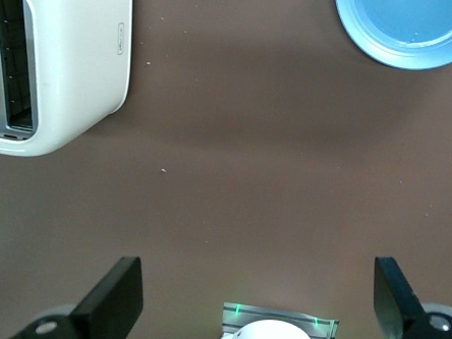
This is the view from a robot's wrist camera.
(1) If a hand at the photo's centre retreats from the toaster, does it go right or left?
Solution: Right.
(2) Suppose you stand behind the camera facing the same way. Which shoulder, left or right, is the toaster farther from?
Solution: Right.
